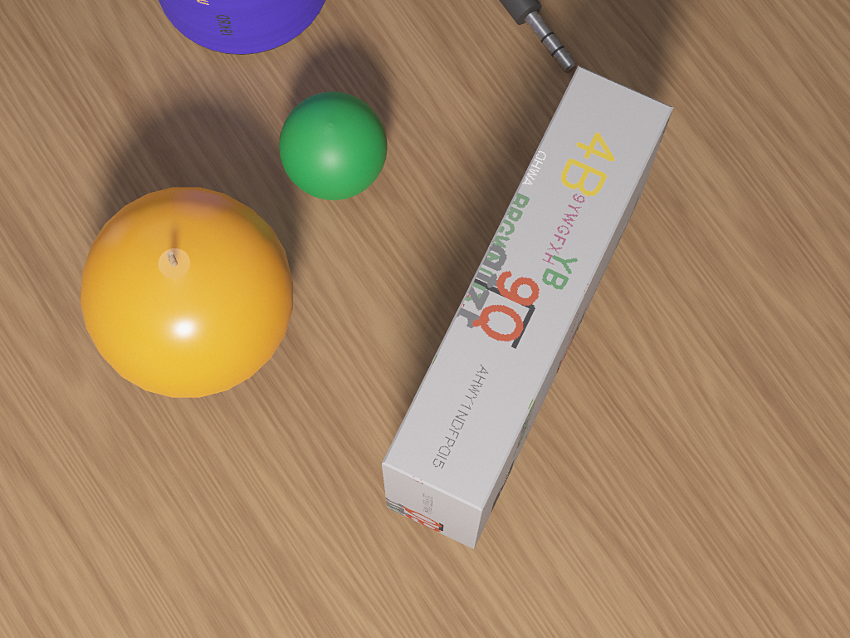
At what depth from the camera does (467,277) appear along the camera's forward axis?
0.679m

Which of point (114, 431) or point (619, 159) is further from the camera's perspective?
point (114, 431)

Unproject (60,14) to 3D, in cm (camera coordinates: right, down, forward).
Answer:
(-15.3, -12.7, 70.9)

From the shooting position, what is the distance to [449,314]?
0.675 metres

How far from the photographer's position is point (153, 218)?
613 mm

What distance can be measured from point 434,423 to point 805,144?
0.737 feet

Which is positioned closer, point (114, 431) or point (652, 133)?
point (652, 133)

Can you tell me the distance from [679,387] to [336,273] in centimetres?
14.3

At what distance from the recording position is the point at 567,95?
600 millimetres

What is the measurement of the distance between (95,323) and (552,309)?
16.8 centimetres

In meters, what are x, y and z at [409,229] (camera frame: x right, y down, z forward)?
(-0.006, -0.036, 0.684)

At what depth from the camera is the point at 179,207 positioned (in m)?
0.615

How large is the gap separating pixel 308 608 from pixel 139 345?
0.121 meters

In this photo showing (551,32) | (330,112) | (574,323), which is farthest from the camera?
(551,32)

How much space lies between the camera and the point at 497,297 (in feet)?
1.903

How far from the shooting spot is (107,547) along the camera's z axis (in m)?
0.650

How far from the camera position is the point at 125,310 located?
1.985 feet

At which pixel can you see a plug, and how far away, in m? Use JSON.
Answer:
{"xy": [540, 30], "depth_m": 0.698}
